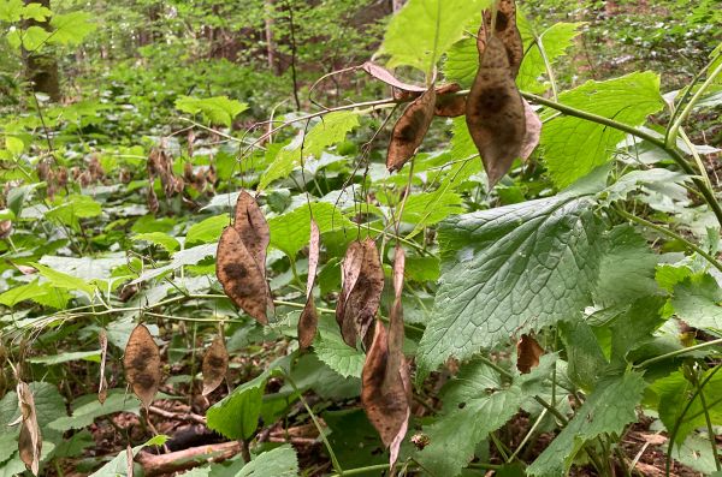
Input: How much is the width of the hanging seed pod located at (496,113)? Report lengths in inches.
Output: Roughly 0.9 in.
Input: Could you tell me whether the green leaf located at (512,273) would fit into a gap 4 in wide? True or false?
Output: True.
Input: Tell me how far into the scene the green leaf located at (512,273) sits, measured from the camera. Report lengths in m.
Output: Roughly 0.490 m.
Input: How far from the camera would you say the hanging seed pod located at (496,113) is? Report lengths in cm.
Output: Roughly 36.1 cm.
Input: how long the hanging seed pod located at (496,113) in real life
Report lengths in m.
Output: Roughly 0.058 m.
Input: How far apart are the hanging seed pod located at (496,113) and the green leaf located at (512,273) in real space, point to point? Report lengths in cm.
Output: Roughly 14.8 cm.
